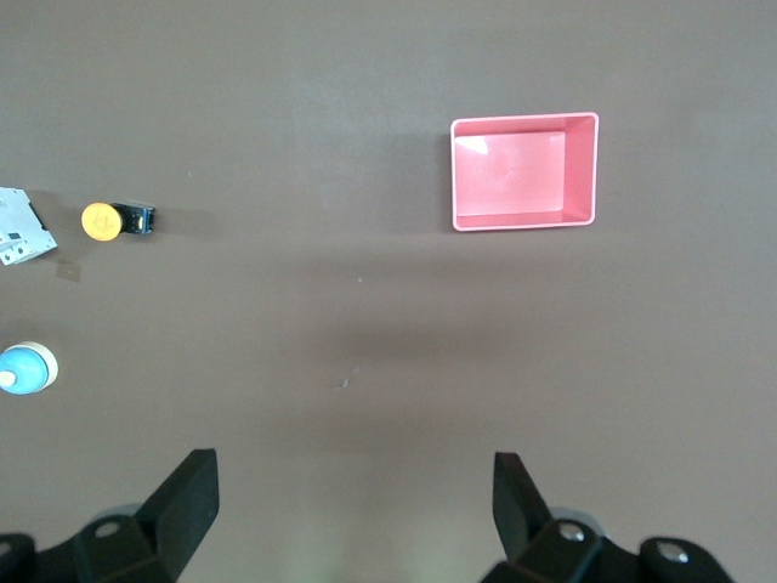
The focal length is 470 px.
Q1. Can the hand, opened 0.085 m, get around the pink box? Answer yes or no.
A1. no

Q2. the yellow button how wide
A2. approximately 0.04 m

Q3. How far is the yellow button @ x=101, y=219 to the pink box @ x=525, y=169?
A3. approximately 0.46 m

